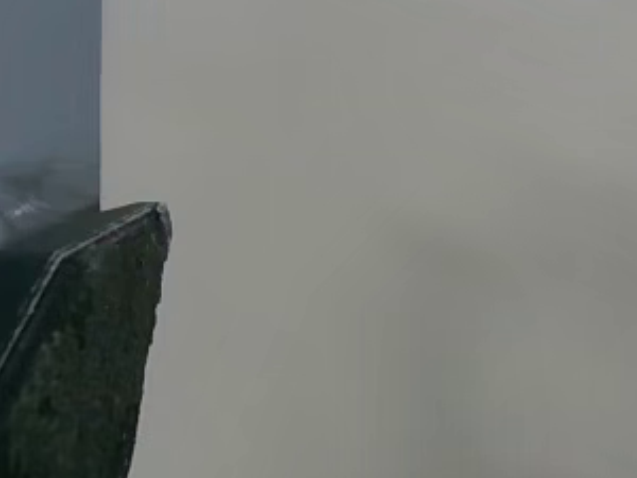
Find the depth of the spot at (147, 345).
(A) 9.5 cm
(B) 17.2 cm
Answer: (A)
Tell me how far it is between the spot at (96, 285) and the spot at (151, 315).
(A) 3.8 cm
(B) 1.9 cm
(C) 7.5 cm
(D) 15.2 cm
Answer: (B)
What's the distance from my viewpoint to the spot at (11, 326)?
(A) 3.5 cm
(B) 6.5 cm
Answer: (B)
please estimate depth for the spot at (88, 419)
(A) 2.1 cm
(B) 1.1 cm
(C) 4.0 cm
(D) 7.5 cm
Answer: (D)
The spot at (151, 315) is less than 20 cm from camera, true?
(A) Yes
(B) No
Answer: (A)
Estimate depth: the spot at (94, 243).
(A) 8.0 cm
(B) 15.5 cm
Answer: (A)
